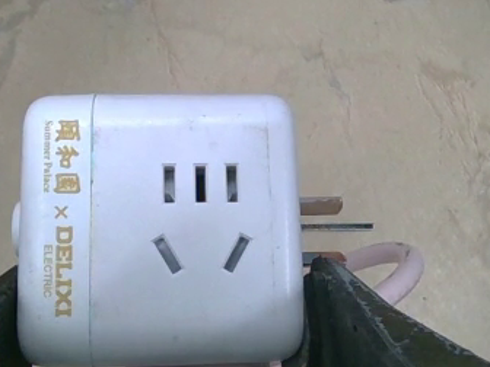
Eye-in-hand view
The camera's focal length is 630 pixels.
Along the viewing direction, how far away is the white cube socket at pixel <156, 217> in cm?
12.2
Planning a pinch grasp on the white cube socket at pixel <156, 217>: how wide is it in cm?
5.6
